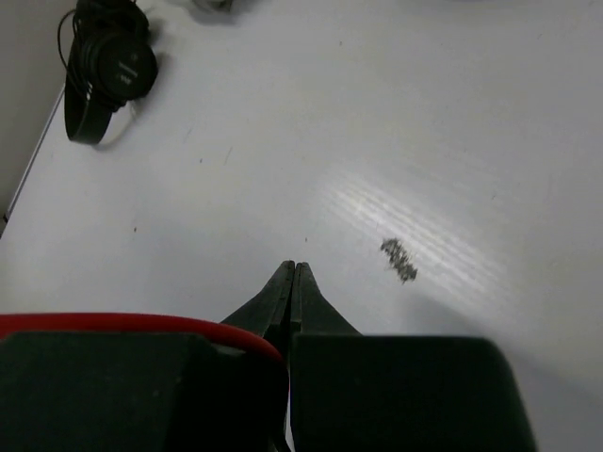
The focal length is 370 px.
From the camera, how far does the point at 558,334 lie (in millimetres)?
172

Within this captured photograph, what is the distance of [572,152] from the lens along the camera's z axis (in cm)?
18.2

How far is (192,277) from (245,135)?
0.128 m

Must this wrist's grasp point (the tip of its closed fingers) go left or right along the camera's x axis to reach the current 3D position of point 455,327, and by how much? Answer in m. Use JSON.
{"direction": "right", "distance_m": 0.084}

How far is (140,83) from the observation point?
15.26 inches

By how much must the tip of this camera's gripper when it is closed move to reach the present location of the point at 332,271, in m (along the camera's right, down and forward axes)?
(0.020, 0.013, 0.094)

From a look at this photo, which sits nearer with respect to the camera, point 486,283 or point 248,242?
point 486,283

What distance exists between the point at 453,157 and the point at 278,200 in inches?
4.97

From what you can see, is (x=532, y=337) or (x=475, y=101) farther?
(x=475, y=101)

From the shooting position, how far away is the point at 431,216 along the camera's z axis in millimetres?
214

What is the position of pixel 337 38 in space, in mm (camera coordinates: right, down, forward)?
(21, -138, 274)

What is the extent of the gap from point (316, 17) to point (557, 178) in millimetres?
212

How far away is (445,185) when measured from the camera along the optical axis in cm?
21.3

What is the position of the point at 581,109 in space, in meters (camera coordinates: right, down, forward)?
(0.136, -0.057, 0.183)

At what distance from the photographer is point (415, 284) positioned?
0.212 metres

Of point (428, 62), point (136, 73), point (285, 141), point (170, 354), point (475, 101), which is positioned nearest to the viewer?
point (170, 354)

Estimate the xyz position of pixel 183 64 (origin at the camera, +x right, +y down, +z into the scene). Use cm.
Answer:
(-13.0, -16.3, 37.6)

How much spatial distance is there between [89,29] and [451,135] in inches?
15.02

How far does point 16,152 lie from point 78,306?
0.359 m

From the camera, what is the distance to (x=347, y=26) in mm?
272

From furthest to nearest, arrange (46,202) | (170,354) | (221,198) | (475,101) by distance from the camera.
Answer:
(46,202) → (221,198) → (475,101) → (170,354)

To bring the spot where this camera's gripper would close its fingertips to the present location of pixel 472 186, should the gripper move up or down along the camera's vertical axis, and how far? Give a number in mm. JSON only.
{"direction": "up", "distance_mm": 39}

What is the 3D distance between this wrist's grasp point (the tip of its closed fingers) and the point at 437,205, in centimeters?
10.6

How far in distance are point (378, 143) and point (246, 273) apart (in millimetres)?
136

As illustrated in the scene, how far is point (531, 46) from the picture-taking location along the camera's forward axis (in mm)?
201

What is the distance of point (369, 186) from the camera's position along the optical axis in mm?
239

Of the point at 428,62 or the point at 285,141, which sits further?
the point at 285,141
